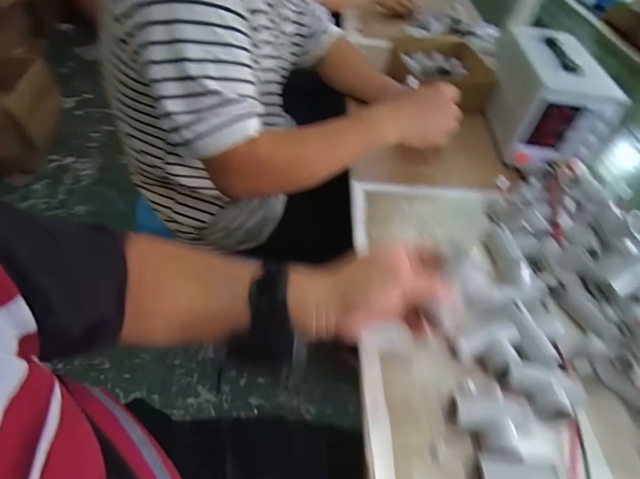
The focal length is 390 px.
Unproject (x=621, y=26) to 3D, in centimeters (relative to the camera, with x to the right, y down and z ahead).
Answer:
(103.0, -72.8, 133.2)

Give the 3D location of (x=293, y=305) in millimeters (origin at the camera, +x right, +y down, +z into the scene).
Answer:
(-25, 61, 361)

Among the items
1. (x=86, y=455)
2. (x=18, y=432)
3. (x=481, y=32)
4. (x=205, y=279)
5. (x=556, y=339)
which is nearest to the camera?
(x=18, y=432)

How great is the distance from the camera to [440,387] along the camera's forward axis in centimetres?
40.3

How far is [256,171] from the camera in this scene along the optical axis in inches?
20.11

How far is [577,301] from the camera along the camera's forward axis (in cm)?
48.3

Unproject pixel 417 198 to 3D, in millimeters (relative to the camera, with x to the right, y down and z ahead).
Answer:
(154, -65, 614)

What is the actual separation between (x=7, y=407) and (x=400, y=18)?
1330 mm

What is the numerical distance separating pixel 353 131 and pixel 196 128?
7.82 inches

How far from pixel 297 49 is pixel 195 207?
392 mm

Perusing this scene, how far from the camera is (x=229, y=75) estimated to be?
0.48m

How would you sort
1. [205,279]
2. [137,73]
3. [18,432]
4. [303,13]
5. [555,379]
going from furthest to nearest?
1. [303,13]
2. [137,73]
3. [555,379]
4. [205,279]
5. [18,432]

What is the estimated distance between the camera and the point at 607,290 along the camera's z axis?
18.45 inches

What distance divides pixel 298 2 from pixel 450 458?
28.33 inches

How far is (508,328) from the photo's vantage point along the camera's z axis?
0.44 meters

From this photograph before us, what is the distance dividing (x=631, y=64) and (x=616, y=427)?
1100 mm

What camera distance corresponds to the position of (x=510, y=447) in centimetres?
35.9

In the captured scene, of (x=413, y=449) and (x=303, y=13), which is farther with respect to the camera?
(x=303, y=13)

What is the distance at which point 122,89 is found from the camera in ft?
1.95

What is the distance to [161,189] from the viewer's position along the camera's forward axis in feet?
2.49

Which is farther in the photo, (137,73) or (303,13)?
(303,13)

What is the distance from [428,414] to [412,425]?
19 millimetres

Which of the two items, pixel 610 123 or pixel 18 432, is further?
pixel 610 123
